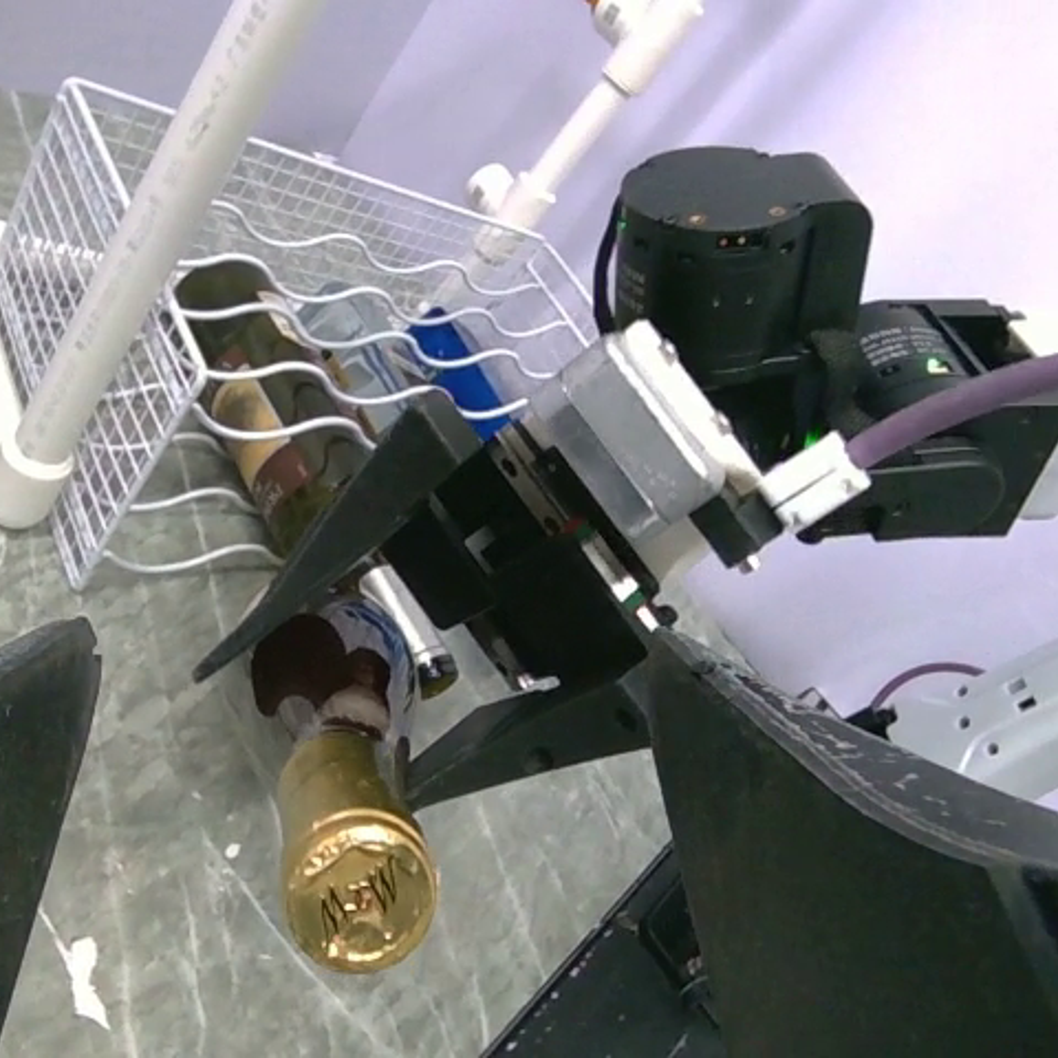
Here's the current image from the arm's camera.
Operator: If the gold foil cap @ (353,854) and the bottle @ (329,671) were lined up directly in front of the lens without changing how far each is from it, which would be at least partly hidden, the bottle @ (329,671) or the gold foil cap @ (353,854)?
Robot: the bottle
Operator: Reading the picture upward from its lower edge, which comes last, the bottle @ (329,671) or the gold foil cap @ (353,854)?
Robot: the bottle
Operator: Sliding the gold foil cap @ (353,854) straight sideways out of the frame, which way is the longer trip, right or left?
Robot: right
